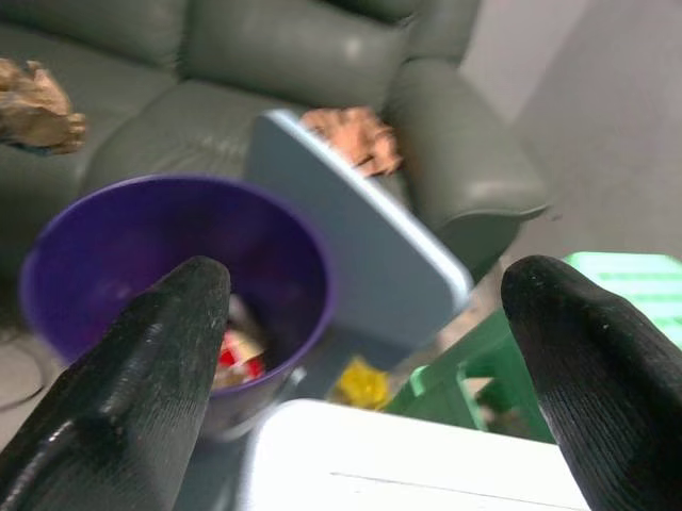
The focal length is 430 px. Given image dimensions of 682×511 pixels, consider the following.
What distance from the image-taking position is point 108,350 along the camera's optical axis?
6.2cm

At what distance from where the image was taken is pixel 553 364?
81mm

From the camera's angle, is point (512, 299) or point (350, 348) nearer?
point (512, 299)

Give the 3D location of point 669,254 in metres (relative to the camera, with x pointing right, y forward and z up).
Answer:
(0.671, 0.868, -0.016)

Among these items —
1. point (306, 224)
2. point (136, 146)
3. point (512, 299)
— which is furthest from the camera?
point (136, 146)

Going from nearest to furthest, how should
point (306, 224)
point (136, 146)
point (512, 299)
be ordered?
point (512, 299) → point (306, 224) → point (136, 146)

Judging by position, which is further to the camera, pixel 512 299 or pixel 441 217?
pixel 441 217

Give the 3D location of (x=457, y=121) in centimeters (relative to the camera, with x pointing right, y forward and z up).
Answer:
(25.1, 91.1, 26.6)

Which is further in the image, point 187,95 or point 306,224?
point 187,95

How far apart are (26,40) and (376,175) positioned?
77.9 centimetres

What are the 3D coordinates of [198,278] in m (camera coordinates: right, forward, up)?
(-0.028, 0.087, -0.006)

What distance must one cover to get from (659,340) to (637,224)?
108.8 cm

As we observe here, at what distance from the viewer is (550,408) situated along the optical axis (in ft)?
0.271

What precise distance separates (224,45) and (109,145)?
39.7 centimetres

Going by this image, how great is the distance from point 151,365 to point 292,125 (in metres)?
0.531

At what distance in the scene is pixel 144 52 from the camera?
1.011m

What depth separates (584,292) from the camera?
7.7 centimetres

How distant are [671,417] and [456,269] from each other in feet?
1.304

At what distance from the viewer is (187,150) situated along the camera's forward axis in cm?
80.3

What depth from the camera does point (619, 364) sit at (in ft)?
0.209

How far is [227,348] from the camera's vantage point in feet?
1.864

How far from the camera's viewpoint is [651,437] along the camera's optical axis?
59 mm

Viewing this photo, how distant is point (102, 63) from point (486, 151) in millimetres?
834
